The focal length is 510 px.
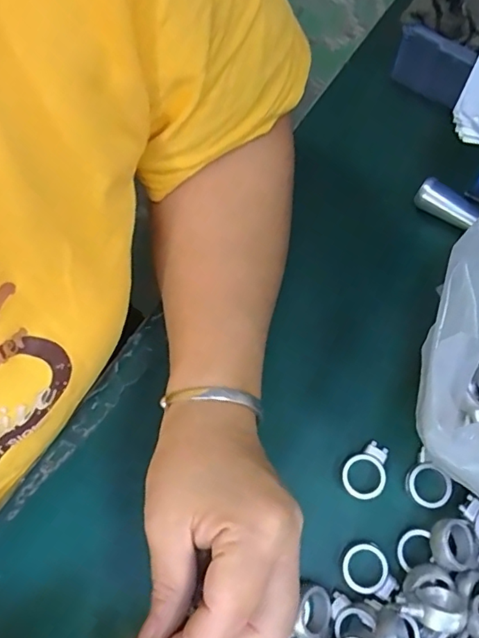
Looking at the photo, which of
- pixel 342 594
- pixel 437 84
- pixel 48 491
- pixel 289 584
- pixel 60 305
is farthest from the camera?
pixel 437 84

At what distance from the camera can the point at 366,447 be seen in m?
0.300

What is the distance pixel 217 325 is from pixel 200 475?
3.13 inches

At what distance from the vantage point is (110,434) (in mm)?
317

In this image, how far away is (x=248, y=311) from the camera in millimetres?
279

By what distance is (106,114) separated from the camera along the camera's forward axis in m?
0.205

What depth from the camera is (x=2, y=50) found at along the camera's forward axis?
163 mm

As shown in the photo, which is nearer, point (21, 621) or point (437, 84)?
point (21, 621)

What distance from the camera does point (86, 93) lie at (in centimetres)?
19.1

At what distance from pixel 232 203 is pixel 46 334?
0.122 metres

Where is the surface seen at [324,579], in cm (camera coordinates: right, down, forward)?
(4.8, 14.6, 28.1)

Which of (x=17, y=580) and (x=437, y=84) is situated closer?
(x=17, y=580)

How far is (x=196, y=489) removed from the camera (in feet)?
0.722

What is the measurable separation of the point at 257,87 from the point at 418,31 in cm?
16.8

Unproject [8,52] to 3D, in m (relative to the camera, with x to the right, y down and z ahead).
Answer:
(-0.068, -0.080, 0.164)

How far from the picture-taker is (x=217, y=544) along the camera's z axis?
0.676 feet

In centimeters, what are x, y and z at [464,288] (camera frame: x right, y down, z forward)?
(10.5, -1.4, 23.2)

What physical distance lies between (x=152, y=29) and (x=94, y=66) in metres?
0.026

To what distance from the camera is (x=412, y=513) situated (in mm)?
289

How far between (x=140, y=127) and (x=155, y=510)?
168 millimetres

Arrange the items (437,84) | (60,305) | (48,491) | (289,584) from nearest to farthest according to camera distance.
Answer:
(289,584) → (60,305) → (48,491) → (437,84)

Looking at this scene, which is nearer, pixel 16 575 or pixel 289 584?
pixel 289 584
